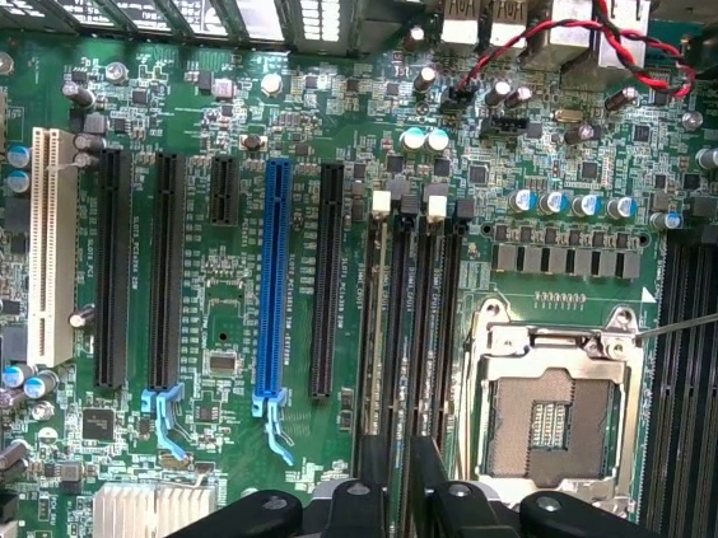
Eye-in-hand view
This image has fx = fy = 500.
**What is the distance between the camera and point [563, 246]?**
8.1 inches.

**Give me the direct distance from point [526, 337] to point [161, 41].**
7.3 inches.

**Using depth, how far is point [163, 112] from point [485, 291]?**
5.7 inches.

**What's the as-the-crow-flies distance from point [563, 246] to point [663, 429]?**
3.5 inches.

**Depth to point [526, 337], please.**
8.1 inches.

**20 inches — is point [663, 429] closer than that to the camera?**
Yes.

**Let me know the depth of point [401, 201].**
7.2 inches.

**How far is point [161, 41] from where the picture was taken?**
7.5 inches.

